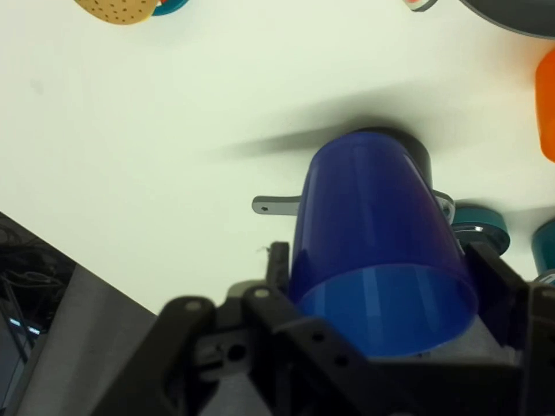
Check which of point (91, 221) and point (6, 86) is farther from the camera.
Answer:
point (91, 221)
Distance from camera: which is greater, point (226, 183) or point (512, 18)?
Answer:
point (226, 183)
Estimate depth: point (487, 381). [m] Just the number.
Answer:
0.088
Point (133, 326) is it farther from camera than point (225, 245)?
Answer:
Yes
